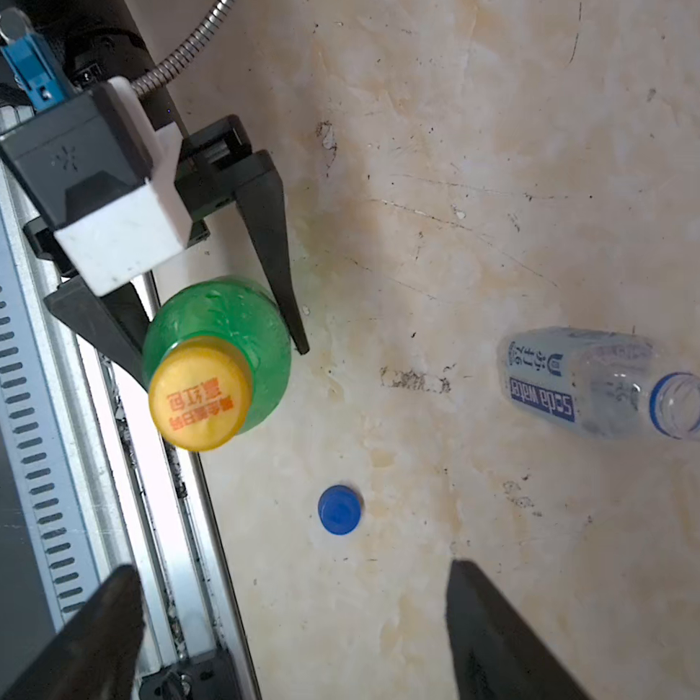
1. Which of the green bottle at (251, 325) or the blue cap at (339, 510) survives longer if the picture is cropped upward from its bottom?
the green bottle
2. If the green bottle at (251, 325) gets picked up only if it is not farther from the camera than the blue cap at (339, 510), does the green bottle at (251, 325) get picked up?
yes
